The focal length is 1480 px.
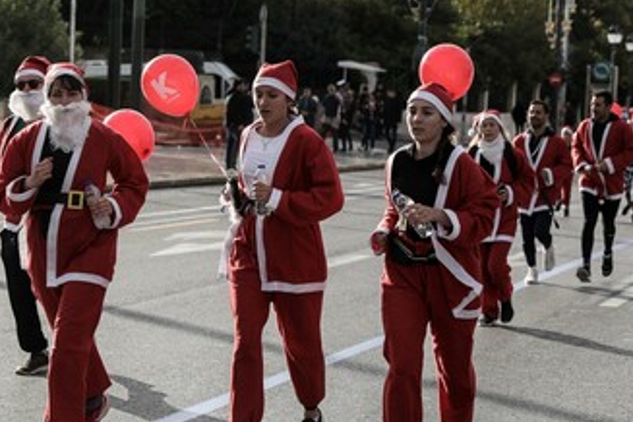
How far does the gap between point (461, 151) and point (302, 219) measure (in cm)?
73

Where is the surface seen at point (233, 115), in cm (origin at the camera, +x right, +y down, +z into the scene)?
(-154, -177, 2730)

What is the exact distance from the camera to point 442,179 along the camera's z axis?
6130 millimetres

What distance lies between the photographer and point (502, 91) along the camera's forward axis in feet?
221

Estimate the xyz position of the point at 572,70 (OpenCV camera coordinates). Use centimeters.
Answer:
(1199, -658, 6888)

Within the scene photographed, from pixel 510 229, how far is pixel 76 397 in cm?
546

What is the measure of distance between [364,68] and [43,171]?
44.8 metres

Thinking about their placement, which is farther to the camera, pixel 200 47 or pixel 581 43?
pixel 581 43

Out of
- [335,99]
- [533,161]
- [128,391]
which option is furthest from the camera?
[335,99]

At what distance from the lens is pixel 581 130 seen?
13.6 metres

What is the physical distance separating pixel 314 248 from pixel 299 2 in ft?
157

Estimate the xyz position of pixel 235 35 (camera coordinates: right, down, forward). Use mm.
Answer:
(-3108, -6698, 56339)

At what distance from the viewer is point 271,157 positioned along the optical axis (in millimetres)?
6423

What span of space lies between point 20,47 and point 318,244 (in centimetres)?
2704

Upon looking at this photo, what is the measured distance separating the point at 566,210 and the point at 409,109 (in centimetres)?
1549

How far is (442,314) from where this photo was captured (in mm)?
6143

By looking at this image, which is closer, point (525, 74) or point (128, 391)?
point (128, 391)

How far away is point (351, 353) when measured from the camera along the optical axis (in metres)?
9.18

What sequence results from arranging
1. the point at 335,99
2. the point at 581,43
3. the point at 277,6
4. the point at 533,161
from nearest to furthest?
the point at 533,161
the point at 335,99
the point at 277,6
the point at 581,43

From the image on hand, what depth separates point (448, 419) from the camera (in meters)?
6.22

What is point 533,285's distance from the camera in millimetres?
13194

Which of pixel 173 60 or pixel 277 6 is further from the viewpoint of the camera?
pixel 277 6

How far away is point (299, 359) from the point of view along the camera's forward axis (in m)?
6.45
